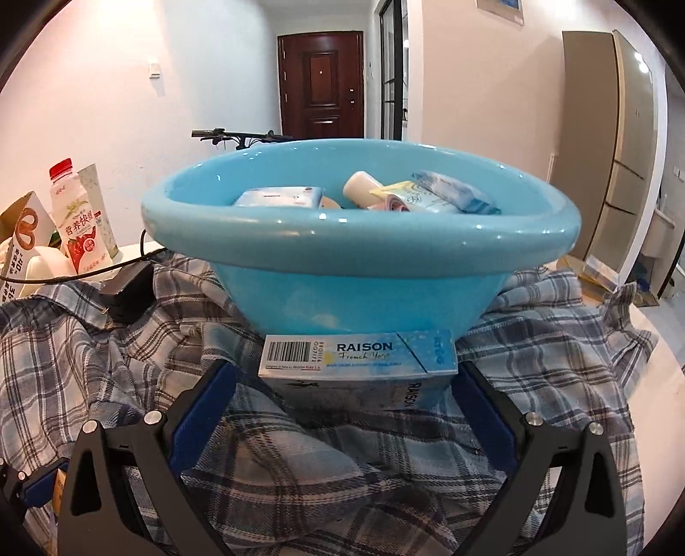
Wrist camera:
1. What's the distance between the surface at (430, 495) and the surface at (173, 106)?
about 1568 mm
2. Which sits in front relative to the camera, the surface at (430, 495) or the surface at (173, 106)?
the surface at (430, 495)
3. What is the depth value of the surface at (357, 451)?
about 124 mm
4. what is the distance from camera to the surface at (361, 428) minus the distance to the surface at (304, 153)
about -148 mm
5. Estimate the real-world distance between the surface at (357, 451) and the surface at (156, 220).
about 146 mm
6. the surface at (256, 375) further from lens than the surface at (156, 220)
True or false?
true
